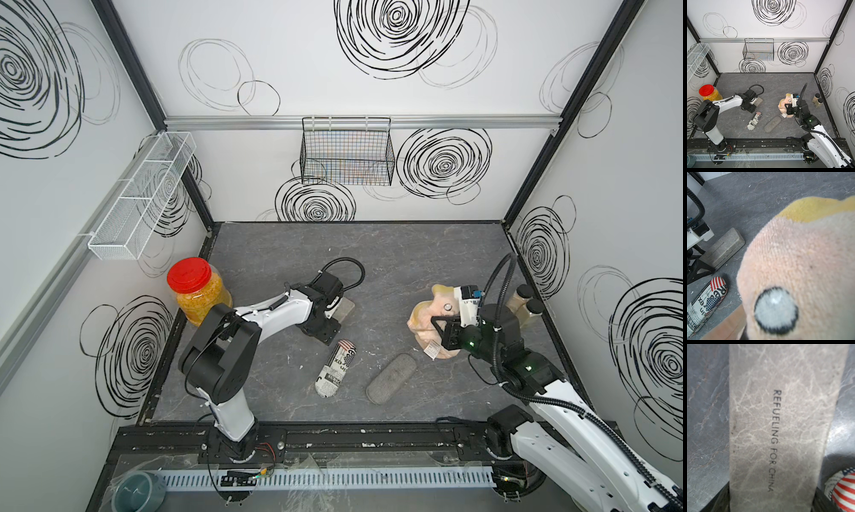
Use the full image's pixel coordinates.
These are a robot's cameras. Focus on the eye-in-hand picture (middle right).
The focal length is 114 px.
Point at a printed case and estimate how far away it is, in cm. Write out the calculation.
Position in the image: (703, 305)
Edges: (692, 299), (711, 314)
Size in the image = √((711 - 692)² + (314 - 299)²) = 24 px
Actual size ≈ 6.3 cm
Depth = focal length · actual size / size in the image = 114 · 6.3 / 24 = 29.9 cm
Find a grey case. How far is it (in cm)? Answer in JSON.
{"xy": [725, 247], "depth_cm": 34.3}
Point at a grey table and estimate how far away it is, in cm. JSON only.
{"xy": [838, 176], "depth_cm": 31.6}
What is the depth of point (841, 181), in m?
0.304
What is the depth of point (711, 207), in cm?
56.6
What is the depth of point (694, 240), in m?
0.275
